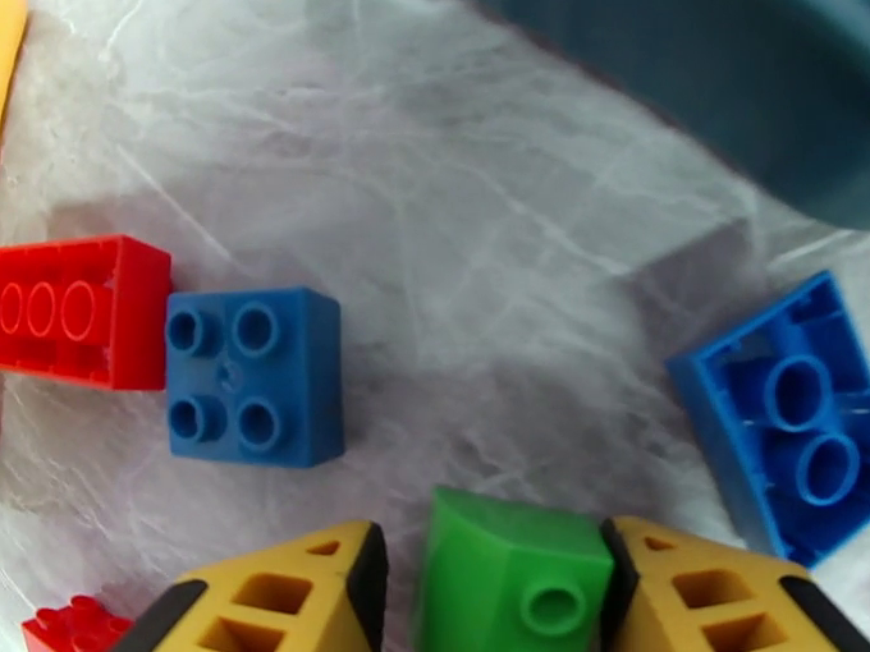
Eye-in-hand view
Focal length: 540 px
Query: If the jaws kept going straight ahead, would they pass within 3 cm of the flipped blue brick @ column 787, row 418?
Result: no
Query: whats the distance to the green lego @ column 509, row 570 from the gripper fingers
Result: 0.8 in
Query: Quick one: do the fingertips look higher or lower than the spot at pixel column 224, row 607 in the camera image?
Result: higher
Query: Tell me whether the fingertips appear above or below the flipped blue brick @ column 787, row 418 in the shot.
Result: below
